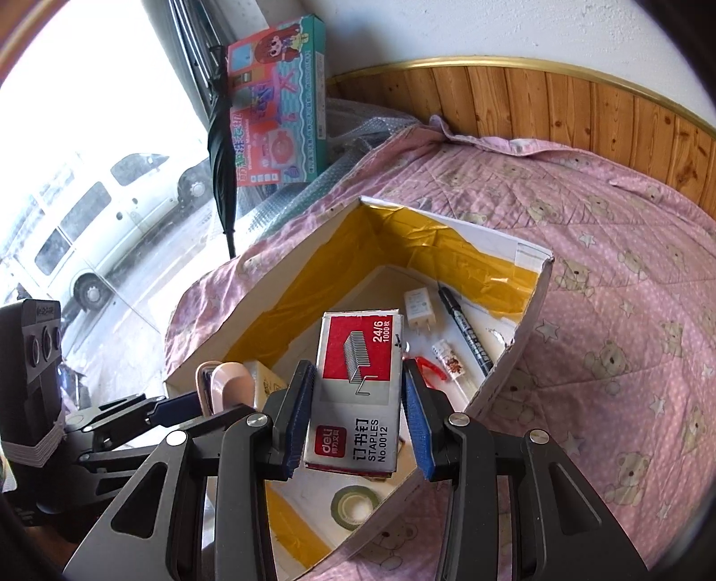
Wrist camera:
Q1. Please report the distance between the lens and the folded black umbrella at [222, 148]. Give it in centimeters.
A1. 55 centimeters

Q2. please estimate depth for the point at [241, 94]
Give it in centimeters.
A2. 57 centimeters

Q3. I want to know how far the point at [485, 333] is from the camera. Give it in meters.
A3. 0.28 meters

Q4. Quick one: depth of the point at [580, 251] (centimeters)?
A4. 29 centimeters

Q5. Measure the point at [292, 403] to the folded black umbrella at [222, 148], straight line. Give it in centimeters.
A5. 69 centimeters

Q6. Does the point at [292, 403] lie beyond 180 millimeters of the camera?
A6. No

